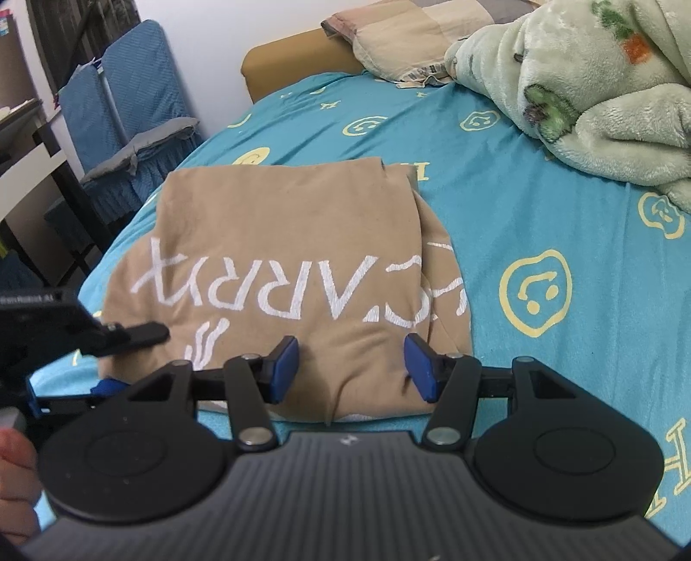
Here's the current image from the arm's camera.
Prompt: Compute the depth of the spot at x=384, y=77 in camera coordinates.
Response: About 68.2 cm.

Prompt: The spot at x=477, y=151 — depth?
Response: I'd say 36.0 cm.

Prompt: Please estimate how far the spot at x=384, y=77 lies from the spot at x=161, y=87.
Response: 94.4 cm or so.

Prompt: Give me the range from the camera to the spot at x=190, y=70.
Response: Its depth is about 99.7 cm.

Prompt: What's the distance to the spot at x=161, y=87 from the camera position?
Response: Around 98.7 cm.

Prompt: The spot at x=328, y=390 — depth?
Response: Its depth is about 13.9 cm.

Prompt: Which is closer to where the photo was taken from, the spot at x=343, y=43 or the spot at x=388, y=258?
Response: Going with the spot at x=388, y=258.

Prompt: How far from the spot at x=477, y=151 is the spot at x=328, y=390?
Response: 34.3 cm

